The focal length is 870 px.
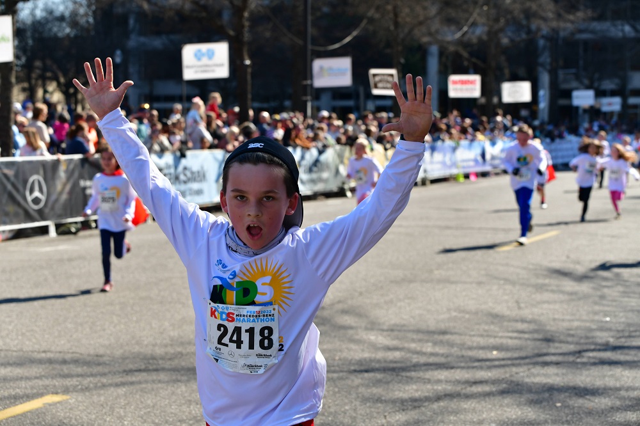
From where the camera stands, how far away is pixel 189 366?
6.47 m

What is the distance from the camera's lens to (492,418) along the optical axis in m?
5.34

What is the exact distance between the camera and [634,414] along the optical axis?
17.8 feet

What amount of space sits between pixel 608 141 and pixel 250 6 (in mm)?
24831

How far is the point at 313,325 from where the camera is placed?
129 inches

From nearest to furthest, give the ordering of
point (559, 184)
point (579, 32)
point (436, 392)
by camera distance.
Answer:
point (436, 392) → point (559, 184) → point (579, 32)

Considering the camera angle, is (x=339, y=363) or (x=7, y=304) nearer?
(x=339, y=363)

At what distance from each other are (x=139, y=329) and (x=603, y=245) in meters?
8.19

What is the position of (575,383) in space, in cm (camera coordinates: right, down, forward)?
(178, 119, 610)

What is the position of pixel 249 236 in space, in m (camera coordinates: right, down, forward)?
(-0.24, 0.08, 2.93)

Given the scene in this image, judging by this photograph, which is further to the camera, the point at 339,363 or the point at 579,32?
the point at 579,32

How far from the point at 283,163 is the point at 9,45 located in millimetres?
12814

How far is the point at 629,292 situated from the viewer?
31.6 ft

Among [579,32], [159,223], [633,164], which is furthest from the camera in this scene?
[579,32]

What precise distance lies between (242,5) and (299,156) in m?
6.82

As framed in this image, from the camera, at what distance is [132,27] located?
50.0 metres

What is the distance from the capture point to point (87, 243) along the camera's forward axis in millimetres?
13641

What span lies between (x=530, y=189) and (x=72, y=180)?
7697 millimetres

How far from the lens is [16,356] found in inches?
266

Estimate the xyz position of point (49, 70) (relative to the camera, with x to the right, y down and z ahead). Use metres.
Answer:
(-13.62, -7.20, 44.00)

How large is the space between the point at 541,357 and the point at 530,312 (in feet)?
5.53

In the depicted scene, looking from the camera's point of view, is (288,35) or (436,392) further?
(288,35)

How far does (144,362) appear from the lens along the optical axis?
6559 millimetres
